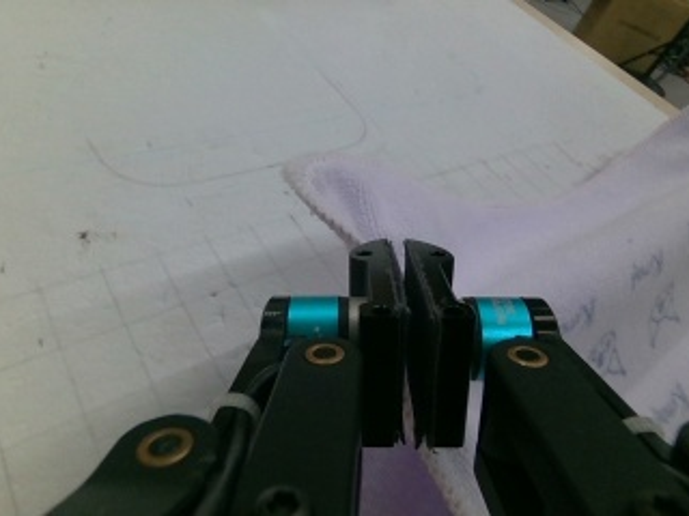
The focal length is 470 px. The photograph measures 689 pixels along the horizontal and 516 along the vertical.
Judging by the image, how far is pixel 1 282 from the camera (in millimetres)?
153

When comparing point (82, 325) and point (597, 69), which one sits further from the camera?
point (597, 69)

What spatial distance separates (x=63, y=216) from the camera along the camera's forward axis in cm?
17.6

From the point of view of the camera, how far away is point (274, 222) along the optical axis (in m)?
0.20

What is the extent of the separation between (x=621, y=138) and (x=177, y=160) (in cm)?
33.9

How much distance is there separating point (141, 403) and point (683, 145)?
0.961 ft

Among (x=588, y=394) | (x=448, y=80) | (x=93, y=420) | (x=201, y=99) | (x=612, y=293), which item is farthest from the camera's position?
(x=448, y=80)

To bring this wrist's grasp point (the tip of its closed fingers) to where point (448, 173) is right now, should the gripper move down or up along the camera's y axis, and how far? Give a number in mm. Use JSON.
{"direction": "up", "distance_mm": 56}

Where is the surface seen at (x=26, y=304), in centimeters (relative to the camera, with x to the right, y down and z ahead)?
(-10.2, 1.5, 15.1)

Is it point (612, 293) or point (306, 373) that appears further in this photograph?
point (612, 293)

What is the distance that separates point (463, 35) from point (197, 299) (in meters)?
0.36

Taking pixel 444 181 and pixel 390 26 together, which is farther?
pixel 390 26

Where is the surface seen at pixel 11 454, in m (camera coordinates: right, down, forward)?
(-0.088, 0.052, 0.124)

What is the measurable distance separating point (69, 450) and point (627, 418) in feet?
0.45

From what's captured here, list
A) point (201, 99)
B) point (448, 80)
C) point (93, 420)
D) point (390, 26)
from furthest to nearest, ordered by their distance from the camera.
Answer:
point (390, 26) → point (448, 80) → point (201, 99) → point (93, 420)

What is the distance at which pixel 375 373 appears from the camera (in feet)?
0.27

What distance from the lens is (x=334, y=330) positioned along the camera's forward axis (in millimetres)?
83

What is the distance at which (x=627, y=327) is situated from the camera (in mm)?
190

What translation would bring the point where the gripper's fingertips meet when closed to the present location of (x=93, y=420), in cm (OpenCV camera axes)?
(-8.4, 3.9, 2.2)

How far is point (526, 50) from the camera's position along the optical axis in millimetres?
433

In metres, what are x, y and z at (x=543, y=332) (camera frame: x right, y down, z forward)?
(0.034, 0.013, 0.080)

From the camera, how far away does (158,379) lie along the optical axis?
14.8 cm

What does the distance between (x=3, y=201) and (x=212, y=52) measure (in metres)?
0.15

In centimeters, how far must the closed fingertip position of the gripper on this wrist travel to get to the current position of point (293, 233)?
9.8

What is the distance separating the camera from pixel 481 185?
0.880 ft

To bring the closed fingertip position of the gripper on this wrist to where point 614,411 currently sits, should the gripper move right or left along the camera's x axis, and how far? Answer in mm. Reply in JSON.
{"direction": "right", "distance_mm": 26}

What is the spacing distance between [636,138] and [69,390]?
1.383 feet
